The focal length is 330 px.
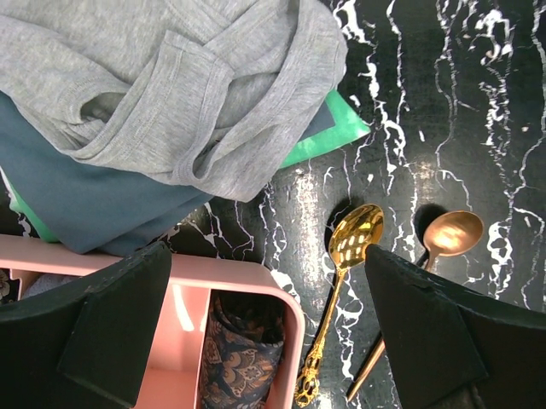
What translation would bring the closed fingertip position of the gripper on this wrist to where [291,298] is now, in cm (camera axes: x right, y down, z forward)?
(1.3, 3.9, 6.4)

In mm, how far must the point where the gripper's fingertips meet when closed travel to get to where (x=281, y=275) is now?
156

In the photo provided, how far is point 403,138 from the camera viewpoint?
295mm

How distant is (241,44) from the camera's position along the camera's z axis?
0.727 feet

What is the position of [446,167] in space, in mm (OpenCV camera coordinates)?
(158, -37, 303)

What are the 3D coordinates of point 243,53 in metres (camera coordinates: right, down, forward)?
(-0.021, -0.104, 0.223)

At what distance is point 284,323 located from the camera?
237 millimetres

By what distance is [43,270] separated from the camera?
192 mm

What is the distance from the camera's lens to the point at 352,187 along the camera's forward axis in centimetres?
29.6

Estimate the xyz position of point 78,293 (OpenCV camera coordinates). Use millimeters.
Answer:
(-50, 22, 84)

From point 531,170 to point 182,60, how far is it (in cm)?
32.6

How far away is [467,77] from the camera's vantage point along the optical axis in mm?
293

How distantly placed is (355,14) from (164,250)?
25.3 centimetres

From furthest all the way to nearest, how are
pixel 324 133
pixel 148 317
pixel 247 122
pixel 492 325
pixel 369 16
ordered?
pixel 369 16 > pixel 324 133 > pixel 247 122 > pixel 148 317 > pixel 492 325

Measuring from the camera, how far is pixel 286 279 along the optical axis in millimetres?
300

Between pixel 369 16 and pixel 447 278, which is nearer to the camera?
pixel 369 16

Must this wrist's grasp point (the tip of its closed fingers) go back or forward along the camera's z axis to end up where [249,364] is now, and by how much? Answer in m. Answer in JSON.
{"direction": "forward", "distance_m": 0.056}

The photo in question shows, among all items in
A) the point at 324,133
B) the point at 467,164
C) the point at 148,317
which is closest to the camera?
the point at 148,317

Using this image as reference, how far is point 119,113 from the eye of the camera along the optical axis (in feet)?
0.67

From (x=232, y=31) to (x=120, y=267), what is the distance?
17.7 cm

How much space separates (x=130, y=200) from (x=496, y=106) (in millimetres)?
322

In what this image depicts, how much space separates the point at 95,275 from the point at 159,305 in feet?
0.13

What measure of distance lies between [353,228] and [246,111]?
126 millimetres

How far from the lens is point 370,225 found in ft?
0.87

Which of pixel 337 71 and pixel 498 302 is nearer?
pixel 498 302

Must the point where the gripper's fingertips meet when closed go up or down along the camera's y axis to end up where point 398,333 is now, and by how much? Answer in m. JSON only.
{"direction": "down", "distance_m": 0.024}

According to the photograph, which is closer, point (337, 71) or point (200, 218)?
point (337, 71)
